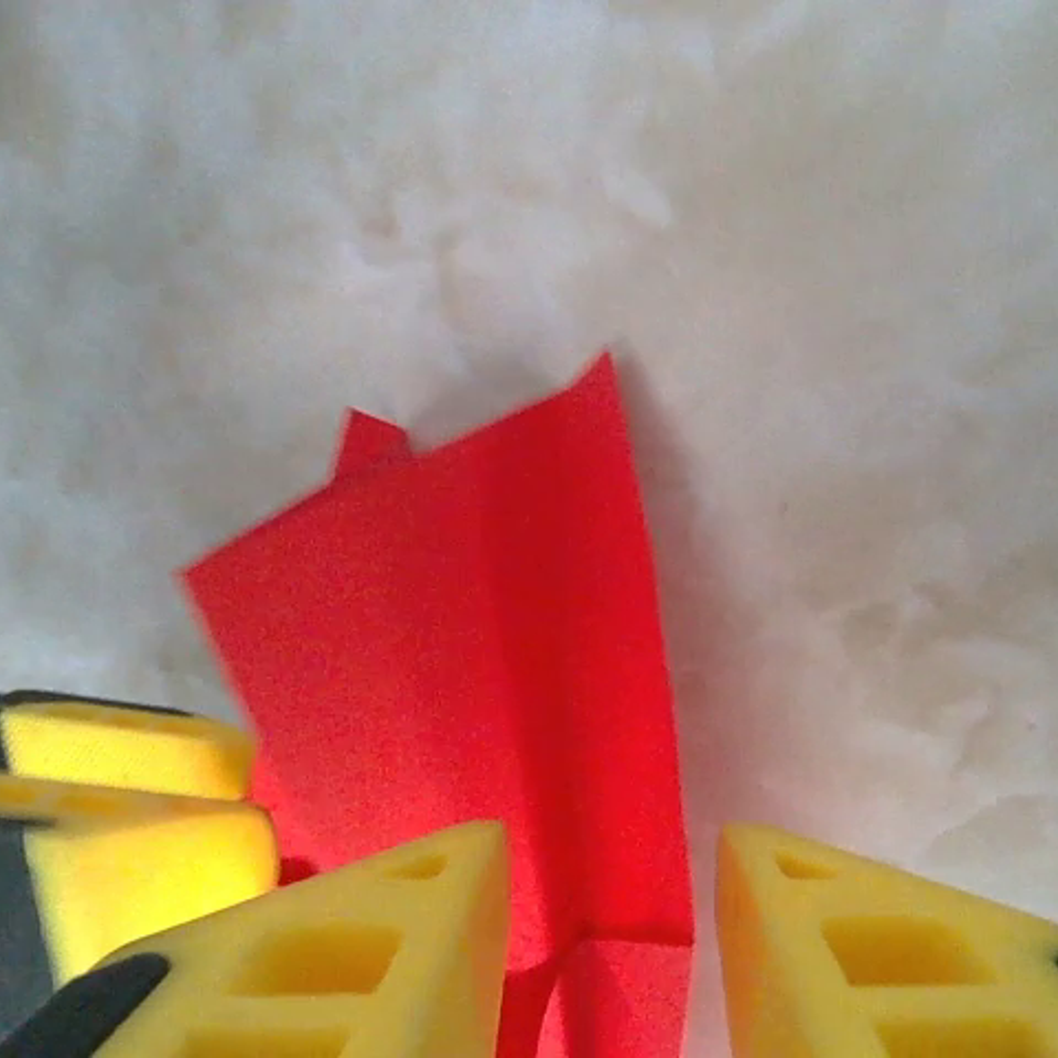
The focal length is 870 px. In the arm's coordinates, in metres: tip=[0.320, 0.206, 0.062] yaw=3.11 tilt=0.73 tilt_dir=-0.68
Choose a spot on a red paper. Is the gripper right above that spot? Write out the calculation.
Red paper: pixel (439, 640)
Spot straight below the gripper: (820, 742)
Offset right in the image ≈ -0.062 m
Offset up in the image ≈ 0.014 m
Image right, in the arm's axes = (cos(yaw), sin(yaw)) = (cos(3.11), sin(3.11)) = (-1.000, 0.032)
Image up, in the arm's axes = (-sin(yaw), cos(yaw)) = (-0.032, -1.000)
Move = offset right · image right + offset up · image up = -0.062 · (-1.000, 0.032) + 0.014 · (-0.032, -1.000) = (0.062, -0.016) m
Goal = tip + move = (0.320, 0.206) + (0.062, -0.016) = (0.382, 0.190) m
Length of the move = √(0.062² + (-0.016)²) = 0.064 m
Lined up (within 0.02 m)? 0.064 ≥ 0.02, so no
